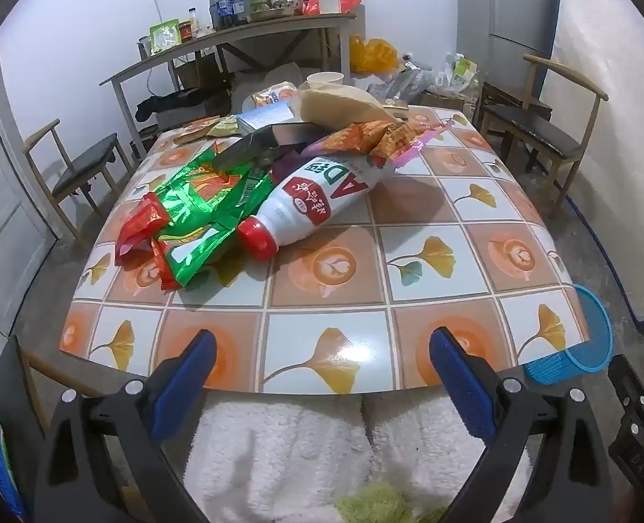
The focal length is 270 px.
Of the spot at <163, 268> and the spot at <406, 377>, the camera is closer to the spot at <406, 377>.
Of the spot at <325, 340> and the spot at <283, 106>, the camera is closer to the spot at <325, 340>.
Of the spot at <169, 400> and the spot at <276, 449>, the camera is closer to the spot at <169, 400>.
The segment joining the spot at <283, 106> and the spot at <480, 117> has a length of 140.3 centimetres.
From where the picture was taken, the spot at <480, 117> is about 117.9 centimetres away.
